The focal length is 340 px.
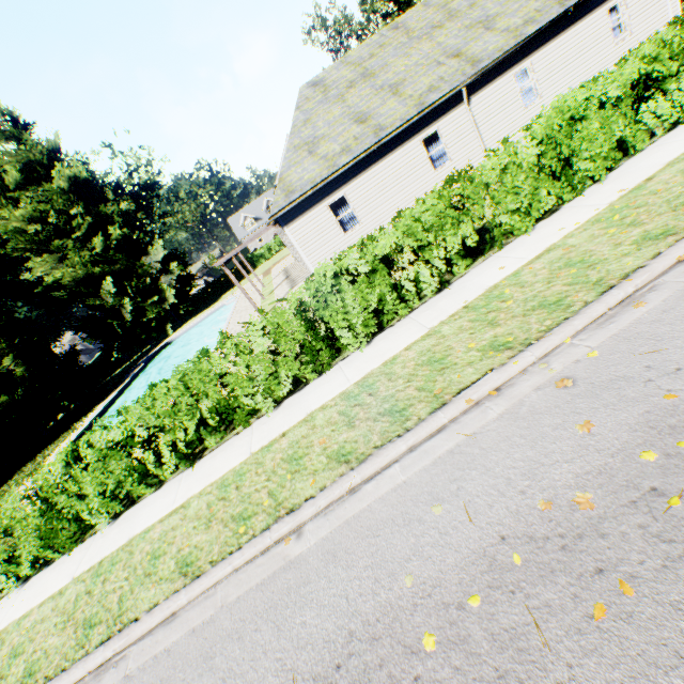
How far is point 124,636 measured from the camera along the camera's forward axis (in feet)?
14.2

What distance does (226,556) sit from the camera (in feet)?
14.7

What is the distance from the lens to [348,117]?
1571 centimetres

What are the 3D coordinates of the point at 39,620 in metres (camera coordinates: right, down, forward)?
(-5.11, 4.70, 5.77)

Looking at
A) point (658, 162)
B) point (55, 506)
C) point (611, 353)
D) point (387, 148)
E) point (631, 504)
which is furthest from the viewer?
point (387, 148)

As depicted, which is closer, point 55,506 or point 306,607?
point 306,607

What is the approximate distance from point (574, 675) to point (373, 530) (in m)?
1.93

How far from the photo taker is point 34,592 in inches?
263

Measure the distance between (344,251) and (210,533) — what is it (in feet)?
19.1

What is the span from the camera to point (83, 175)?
3228 cm

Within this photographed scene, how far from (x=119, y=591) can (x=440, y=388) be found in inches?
224

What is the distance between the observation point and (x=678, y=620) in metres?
2.02

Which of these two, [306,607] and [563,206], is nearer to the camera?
[306,607]

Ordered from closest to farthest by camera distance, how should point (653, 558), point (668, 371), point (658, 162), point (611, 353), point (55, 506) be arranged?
point (653, 558), point (668, 371), point (611, 353), point (658, 162), point (55, 506)

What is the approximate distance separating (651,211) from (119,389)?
29.0 m

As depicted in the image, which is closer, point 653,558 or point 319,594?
point 653,558

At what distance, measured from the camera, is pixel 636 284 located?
430cm

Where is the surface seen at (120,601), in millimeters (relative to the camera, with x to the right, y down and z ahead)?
(-3214, 3757, 4957)

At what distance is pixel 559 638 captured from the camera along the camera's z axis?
2.24 meters

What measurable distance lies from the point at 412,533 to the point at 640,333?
10.8 feet

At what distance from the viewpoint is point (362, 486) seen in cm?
427

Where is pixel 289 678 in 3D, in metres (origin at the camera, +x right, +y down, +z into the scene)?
(-0.46, 2.92, 2.97)

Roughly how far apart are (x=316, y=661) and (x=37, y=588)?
7235 mm
